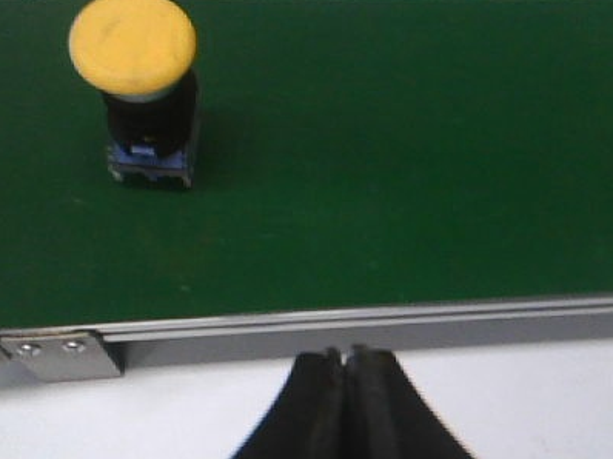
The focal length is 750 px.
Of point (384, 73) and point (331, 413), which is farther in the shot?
point (384, 73)

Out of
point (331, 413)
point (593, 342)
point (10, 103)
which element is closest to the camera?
point (331, 413)

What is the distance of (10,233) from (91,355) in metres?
0.055

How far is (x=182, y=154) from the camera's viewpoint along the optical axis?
0.918 feet

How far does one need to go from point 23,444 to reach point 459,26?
259mm

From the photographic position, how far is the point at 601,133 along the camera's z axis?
1.042 ft

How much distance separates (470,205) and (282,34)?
0.364ft

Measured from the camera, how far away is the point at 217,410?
333 mm

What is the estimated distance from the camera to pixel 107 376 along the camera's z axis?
1.093 feet

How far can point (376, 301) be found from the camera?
0.283 metres

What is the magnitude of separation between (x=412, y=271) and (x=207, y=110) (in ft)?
0.353

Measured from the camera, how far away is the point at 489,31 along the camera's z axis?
1.101 ft

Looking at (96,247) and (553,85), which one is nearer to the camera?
(96,247)

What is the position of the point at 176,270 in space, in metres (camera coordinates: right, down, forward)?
(-0.049, 0.015, 0.285)

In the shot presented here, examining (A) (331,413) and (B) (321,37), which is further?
(B) (321,37)

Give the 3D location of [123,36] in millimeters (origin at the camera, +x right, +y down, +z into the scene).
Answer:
(-55, -59, 234)

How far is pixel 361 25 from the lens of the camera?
33.4 centimetres

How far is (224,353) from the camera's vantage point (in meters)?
0.343

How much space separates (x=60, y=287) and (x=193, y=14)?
0.131 meters

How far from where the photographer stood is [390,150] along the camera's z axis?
0.310 meters

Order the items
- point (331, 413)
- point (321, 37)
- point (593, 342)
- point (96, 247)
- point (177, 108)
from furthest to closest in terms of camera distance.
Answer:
point (593, 342), point (321, 37), point (96, 247), point (177, 108), point (331, 413)

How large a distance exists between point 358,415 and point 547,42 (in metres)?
0.276

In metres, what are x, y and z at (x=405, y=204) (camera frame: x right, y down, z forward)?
(0.040, -0.010, 0.301)
